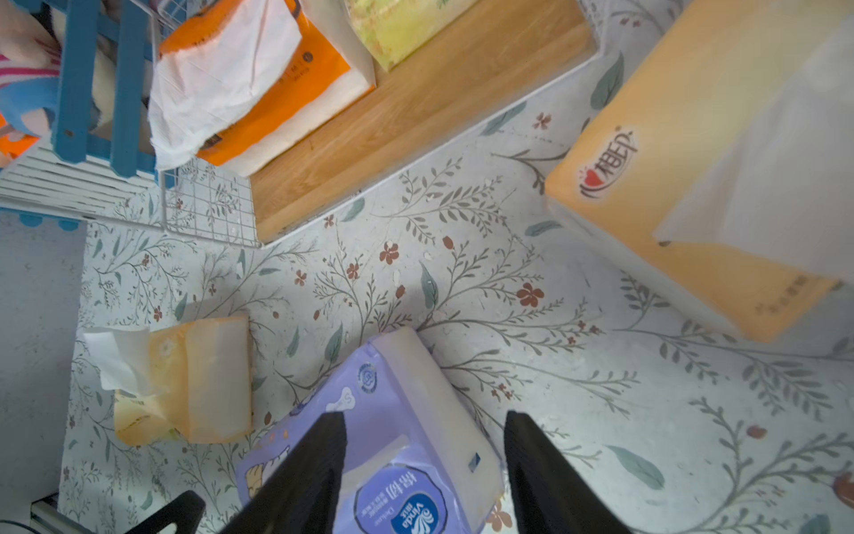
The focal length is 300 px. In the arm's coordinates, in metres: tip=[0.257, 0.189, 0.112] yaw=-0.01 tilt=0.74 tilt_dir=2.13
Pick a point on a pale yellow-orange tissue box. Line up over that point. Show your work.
Pale yellow-orange tissue box: at (179, 375)
Going straight down, the gripper lands at: (500, 371)
Gap right in the picture ≈ -0.244 m
Gap up in the picture ≈ -0.015 m
Picture right, in the arm's axes = (cos(yaw), sin(yaw)) = (cos(-0.01), sin(-0.01)) = (1.000, -0.010)
Picture up, in the arm's axes = (-sin(yaw), cos(yaw)) = (0.010, 1.000)
Move = gap right × picture right + gap up × picture up = -0.244 × (1.000, -0.010) + (-0.015) × (0.010, 1.000) = (-0.244, -0.013) m
Target = tip + move = (0.257, 0.189) + (-0.244, -0.013) = (0.013, 0.176) m
Distance to move = √((-0.244)² + (-0.013)²) = 0.244 m
Lined up to begin with (within 0.02 m)? 0.244 ≥ 0.02, so no
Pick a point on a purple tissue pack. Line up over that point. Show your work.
Purple tissue pack: at (422, 481)
Going straight down, the gripper lands at: (500, 371)
Gap right in the picture ≈ -0.026 m
Gap up in the picture ≈ -0.040 m
Picture right, in the arm's axes = (cos(yaw), sin(yaw)) = (cos(-0.01), sin(-0.01)) = (1.000, -0.010)
Picture up, in the arm's axes = (-sin(yaw), cos(yaw)) = (0.010, 1.000)
Move = gap right × picture right + gap up × picture up = -0.026 × (1.000, -0.010) + (-0.040) × (0.010, 1.000) = (-0.026, -0.040) m
Target = tip + move = (0.257, 0.189) + (-0.026, -0.040) = (0.231, 0.149) m
Distance to move = √((-0.026)² + (-0.040)²) = 0.048 m
Lined up to begin with (within 0.02 m)? 0.048 ≥ 0.02, so no
